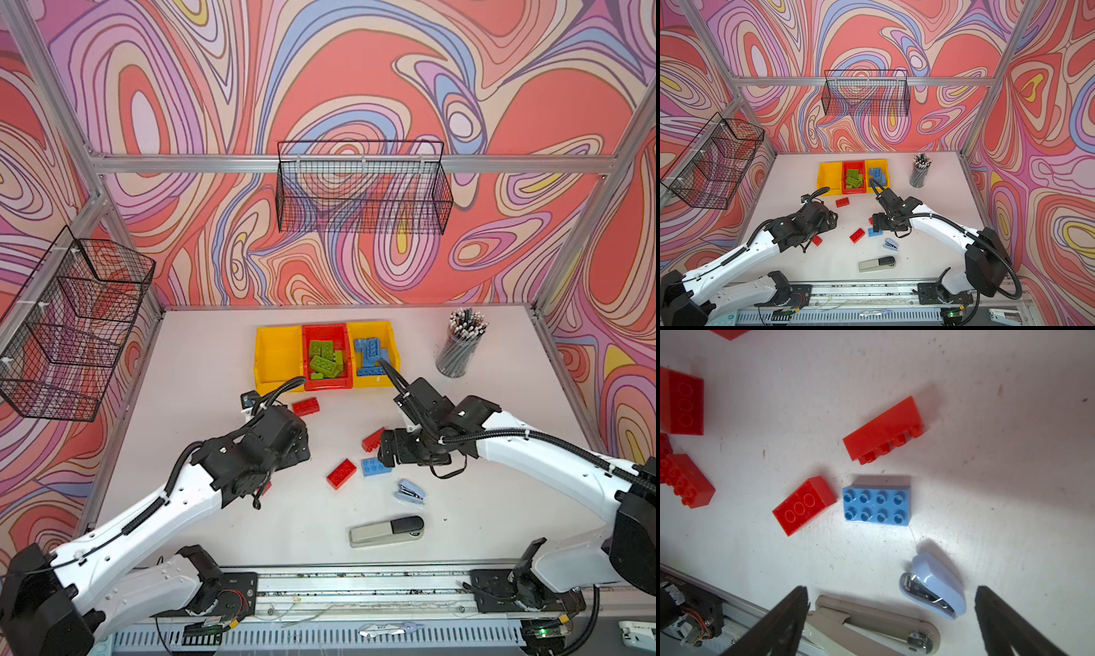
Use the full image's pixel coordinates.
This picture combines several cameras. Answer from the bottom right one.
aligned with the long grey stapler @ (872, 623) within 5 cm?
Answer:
no
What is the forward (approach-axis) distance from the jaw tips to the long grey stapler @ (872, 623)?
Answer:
2.5 in more.
